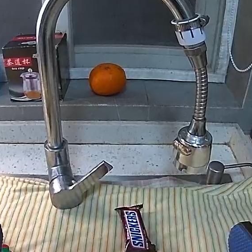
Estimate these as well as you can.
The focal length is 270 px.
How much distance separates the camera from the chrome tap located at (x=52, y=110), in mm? In camera coordinates, the chrome tap located at (x=52, y=110) has a depth of 353mm.
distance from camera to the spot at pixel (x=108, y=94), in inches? From the viewpoint of this photo, the spot at pixel (x=108, y=94) is 21.8in away.
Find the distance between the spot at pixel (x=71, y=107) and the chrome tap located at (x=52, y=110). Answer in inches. distance from the spot at pixel (x=71, y=107) to the chrome tap located at (x=52, y=110) is roughly 6.9in
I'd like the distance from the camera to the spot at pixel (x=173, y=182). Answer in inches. The camera sees the spot at pixel (x=173, y=182) at a depth of 16.4in.
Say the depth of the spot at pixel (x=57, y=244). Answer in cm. The spot at pixel (x=57, y=244) appears at a camera distance of 32.4cm.
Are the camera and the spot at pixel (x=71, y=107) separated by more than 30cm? Yes
